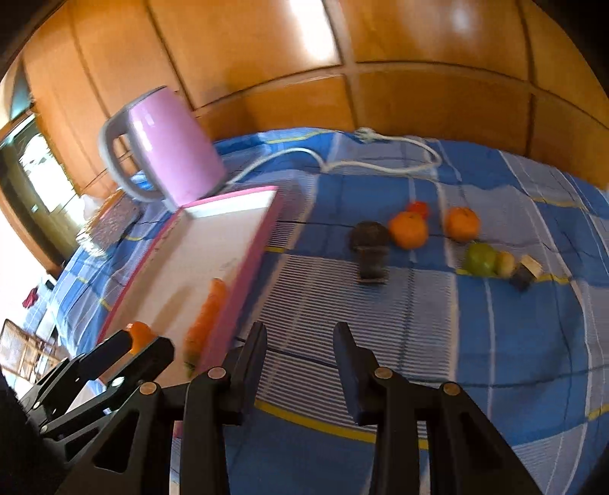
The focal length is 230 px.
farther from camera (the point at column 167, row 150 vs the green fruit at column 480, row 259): point at column 167, row 150
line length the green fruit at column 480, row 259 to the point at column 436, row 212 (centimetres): 9.5
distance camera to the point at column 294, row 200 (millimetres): 313
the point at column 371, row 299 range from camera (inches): 7.6
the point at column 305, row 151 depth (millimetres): 414
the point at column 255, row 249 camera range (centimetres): 23.5
